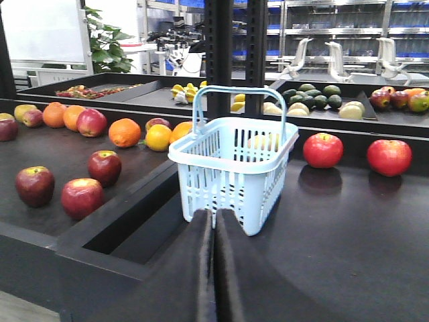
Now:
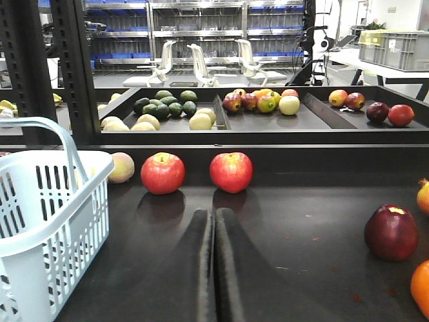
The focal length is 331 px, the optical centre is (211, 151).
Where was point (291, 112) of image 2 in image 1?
out of view
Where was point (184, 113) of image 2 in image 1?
[328, 106]
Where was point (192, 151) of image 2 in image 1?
[348, 136]
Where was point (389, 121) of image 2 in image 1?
out of view
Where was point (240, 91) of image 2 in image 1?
[389, 89]
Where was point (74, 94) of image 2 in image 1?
[252, 80]
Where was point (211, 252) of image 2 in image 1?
on the gripper
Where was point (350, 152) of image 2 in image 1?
out of view
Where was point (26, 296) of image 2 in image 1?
[250, 207]
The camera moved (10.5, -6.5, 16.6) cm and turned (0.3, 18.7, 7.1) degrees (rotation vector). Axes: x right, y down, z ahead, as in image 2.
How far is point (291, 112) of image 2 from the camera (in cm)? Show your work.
Same point in image 1: out of view, so can't triangulate
Depth by eye ≈ 134.4 cm
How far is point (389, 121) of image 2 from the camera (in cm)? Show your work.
Same point in image 1: out of view, so can't triangulate
Depth by eye ≈ 124.4 cm
